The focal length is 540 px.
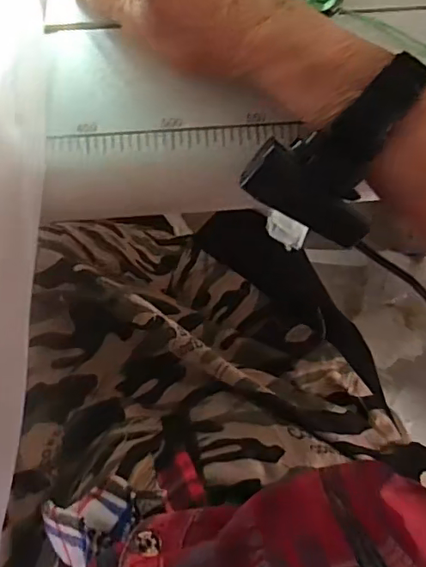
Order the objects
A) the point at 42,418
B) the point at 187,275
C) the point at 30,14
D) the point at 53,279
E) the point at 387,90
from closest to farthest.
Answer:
the point at 387,90, the point at 30,14, the point at 42,418, the point at 53,279, the point at 187,275

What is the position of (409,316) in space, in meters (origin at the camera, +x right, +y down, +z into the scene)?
(0.336, 0.057, 0.935)

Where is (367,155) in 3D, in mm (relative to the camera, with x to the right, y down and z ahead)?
(76, -64, 271)

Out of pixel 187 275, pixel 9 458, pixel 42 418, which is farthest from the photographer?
pixel 187 275

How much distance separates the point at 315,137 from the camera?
27.2cm

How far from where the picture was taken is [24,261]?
0.320 m

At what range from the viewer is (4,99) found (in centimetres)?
30.5

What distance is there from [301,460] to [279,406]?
56 millimetres

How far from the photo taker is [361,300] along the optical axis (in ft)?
3.075

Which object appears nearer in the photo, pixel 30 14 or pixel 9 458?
pixel 30 14

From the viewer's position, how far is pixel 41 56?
31.3 cm

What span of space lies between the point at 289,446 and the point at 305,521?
114 millimetres

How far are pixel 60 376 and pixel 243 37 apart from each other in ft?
1.085

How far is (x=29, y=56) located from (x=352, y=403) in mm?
354

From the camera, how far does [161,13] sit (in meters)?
0.288

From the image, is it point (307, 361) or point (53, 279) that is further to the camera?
point (53, 279)

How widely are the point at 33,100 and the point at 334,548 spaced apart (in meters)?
0.289

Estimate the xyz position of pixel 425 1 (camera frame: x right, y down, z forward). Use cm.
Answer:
(12.7, -16.9, 33.0)

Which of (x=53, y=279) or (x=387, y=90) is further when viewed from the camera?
(x=53, y=279)

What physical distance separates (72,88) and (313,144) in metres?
0.146

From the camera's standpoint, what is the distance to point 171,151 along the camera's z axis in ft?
1.048

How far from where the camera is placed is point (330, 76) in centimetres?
27.5

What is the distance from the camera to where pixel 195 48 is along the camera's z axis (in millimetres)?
293
